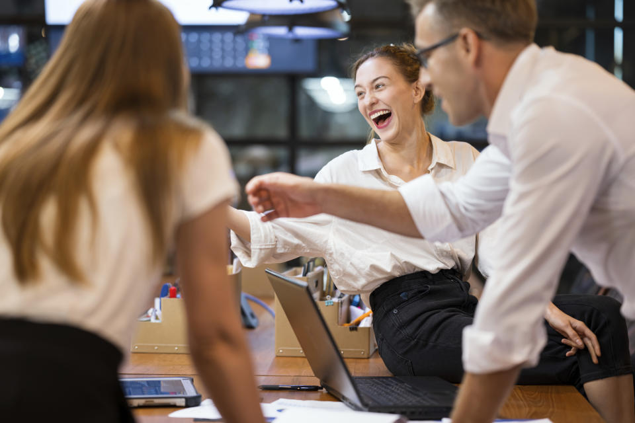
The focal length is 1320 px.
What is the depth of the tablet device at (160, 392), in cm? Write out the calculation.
Opposite edges: (125, 394), (200, 394)
Actual span parallel to the image plane ~ 15.9 cm
Apparent span = 200 - 125 = 75 px
Depth = focal length * actual span / apparent span = 1320 * 15.9 / 75 = 279.8 cm
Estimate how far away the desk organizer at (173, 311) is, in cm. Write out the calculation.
Opposite edges: (135, 352), (231, 264)
Actual span parallel to the image plane ~ 32.9 cm
Apparent span = sqrt((231 - 135)**2 + (352 - 264)**2) = 130 px
Depth = focal length * actual span / apparent span = 1320 * 32.9 / 130 = 334.1 cm
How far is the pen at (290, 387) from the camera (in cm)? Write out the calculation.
Opposite edges: (259, 387), (322, 388)
Actual span parallel to the image plane ~ 14.0 cm
Apparent span = sqrt((322 - 259)**2 + (388 - 387)**2) = 63 px
Depth = focal length * actual span / apparent span = 1320 * 14.0 / 63 = 293.3 cm
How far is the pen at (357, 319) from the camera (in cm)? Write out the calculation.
Opposite edges: (345, 326), (372, 311)
Actual span parallel to the image plane ~ 8.0 cm
Apparent span = sqrt((372 - 345)**2 + (326 - 311)**2) = 31 px
Depth = focal length * actual span / apparent span = 1320 * 8.0 / 31 = 340.6 cm
